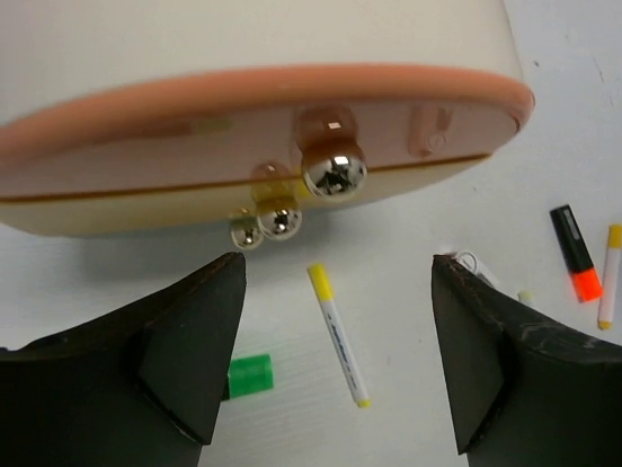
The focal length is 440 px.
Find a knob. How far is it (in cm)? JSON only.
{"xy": [278, 214], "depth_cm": 21.2}
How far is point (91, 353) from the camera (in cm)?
6.5
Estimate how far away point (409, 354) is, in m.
0.387
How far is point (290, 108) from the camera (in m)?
0.114
